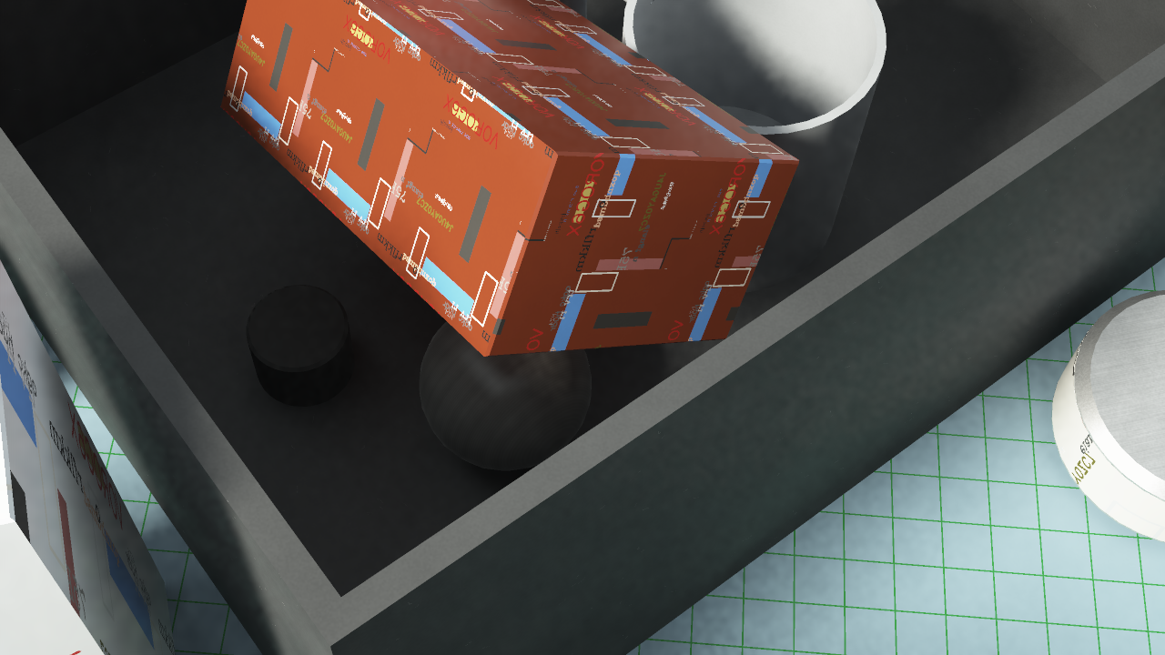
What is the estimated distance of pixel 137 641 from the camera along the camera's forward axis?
43.8cm

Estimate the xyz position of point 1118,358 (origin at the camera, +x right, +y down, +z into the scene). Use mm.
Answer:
(180, 11, 540)

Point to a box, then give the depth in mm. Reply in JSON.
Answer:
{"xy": [514, 166], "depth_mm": 415}

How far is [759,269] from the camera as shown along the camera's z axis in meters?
0.574

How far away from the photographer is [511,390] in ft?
1.650

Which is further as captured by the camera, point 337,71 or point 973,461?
point 973,461

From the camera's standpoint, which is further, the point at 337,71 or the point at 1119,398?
the point at 1119,398

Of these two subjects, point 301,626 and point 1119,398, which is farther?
point 1119,398

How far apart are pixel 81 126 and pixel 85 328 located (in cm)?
21.6

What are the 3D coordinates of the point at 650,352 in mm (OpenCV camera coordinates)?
(24, 9, 572)

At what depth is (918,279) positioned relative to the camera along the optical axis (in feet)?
1.378

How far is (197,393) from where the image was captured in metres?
0.557

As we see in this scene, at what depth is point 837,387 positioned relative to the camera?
0.447 m

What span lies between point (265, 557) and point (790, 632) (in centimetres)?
22.5

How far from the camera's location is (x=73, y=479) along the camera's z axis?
0.390 metres

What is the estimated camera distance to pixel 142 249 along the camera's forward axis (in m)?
0.585

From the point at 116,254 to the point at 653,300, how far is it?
8.98 inches

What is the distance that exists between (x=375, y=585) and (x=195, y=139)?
1.015 ft
